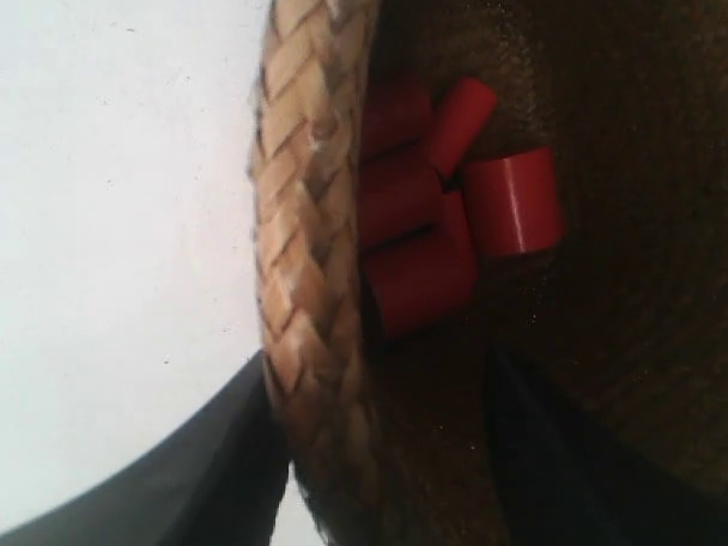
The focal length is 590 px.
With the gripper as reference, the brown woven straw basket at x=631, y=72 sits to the right.
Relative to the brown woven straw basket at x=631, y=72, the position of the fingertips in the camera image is lower.
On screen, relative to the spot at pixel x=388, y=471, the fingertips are higher.
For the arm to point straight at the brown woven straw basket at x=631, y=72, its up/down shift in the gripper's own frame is 4 centimeters up.
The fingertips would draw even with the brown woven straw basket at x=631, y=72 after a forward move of 20 centimeters.
